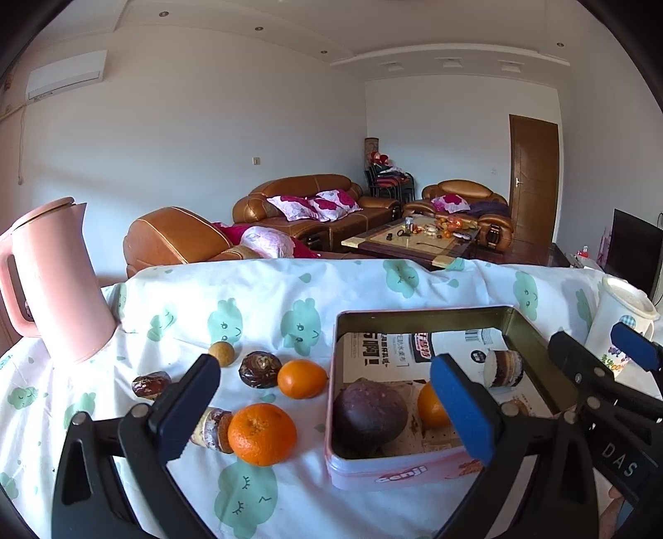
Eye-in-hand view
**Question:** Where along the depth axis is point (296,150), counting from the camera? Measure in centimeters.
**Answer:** 301.4

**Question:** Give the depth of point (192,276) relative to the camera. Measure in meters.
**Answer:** 0.308

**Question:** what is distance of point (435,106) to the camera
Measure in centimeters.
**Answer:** 322.1

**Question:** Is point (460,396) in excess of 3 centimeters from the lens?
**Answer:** Yes

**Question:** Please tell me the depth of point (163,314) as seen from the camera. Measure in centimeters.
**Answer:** 29.0

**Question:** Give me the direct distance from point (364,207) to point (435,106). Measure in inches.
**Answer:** 94.6

